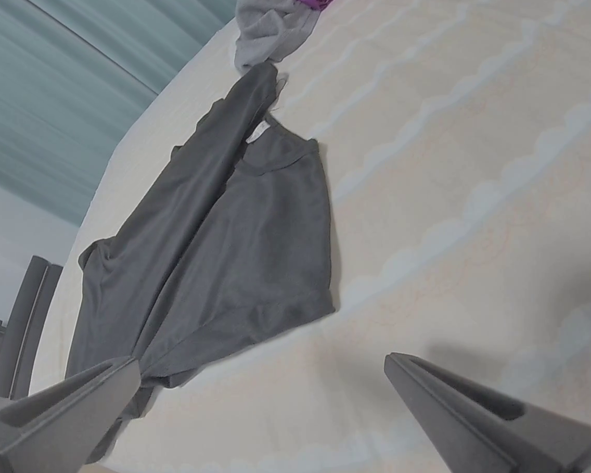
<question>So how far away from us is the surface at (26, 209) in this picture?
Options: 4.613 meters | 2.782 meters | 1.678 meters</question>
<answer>1.678 meters</answer>
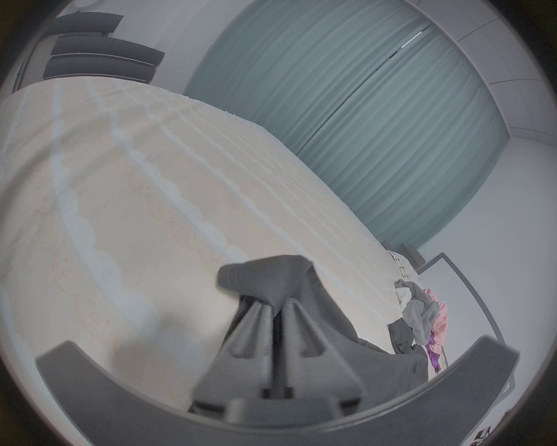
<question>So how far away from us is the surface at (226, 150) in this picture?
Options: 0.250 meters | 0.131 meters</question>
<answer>0.250 meters</answer>
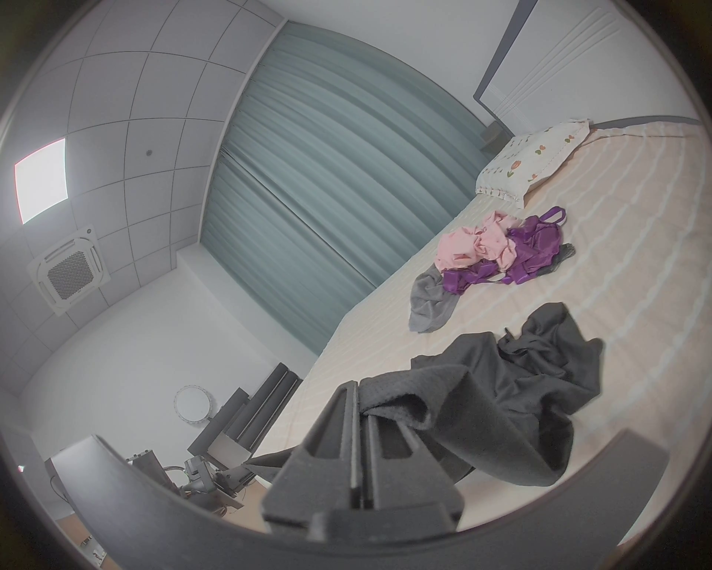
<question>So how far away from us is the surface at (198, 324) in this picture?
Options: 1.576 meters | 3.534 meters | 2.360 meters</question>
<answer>2.360 meters</answer>
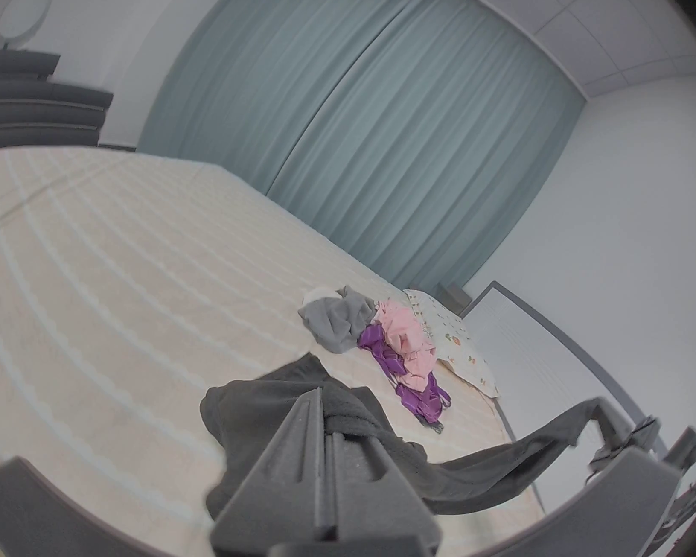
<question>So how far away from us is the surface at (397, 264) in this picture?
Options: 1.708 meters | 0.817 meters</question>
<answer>1.708 meters</answer>
